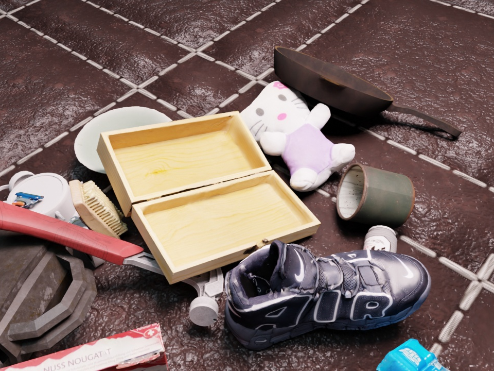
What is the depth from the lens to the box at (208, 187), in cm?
69.7
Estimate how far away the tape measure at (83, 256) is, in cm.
68.6
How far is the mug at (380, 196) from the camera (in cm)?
70.2
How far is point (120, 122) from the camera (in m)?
0.774
